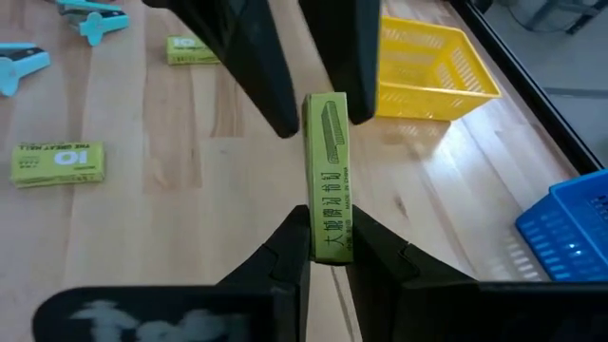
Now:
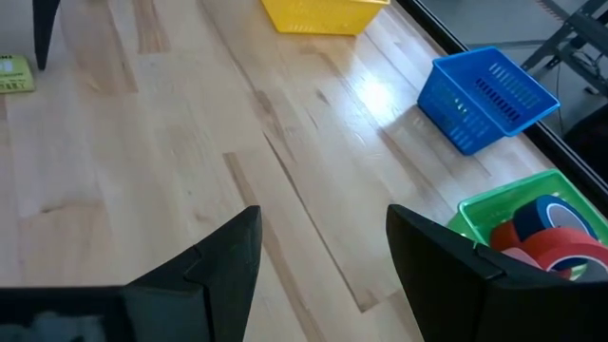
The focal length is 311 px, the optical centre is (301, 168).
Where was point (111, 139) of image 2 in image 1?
[164, 249]
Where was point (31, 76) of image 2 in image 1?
[102, 167]
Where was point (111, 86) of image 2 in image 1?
[176, 179]
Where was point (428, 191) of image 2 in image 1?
out of view
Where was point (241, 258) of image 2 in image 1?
on the gripper
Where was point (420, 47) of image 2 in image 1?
[526, 137]
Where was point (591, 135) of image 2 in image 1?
out of view
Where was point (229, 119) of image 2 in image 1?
hidden
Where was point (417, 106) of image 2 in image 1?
[515, 227]
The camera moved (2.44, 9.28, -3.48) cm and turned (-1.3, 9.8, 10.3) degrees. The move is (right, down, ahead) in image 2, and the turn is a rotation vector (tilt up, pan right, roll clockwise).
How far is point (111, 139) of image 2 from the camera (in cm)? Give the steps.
Match in image 1: (164, 249)
Lens distortion: small
Corrected for the turn = (164, 249) rotated by (1.3, -9.8, -10.3) degrees = (115, 279)
Shift in y = 279 - 139 = 140 px
Pixels from centre = 279 - 168 = 111 px
Depth = (focal length * move down - pixels from centre * move ahead) / shift = (311 * 9.28 - 111 * (-3.48)) / 140 = (2886.08 - (-386.28)) / 140 = 3272.36 / 140 = 23.4 cm
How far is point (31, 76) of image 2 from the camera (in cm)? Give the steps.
Match in image 1: (102, 167)
Lens distortion: small
Corrected for the turn = (102, 167) rotated by (1.3, -9.8, -10.3) degrees = (20, 205)
Shift in y = 205 - 76 = 129 px
Pixels from centre = 205 - 168 = 37 px
Depth = (focal length * move down - pixels from centre * move ahead) / shift = (311 * 9.28 - 37 * (-3.48)) / 129 = (2886.08 - (-128.76)) / 129 = 3014.84 / 129 = 23.4 cm
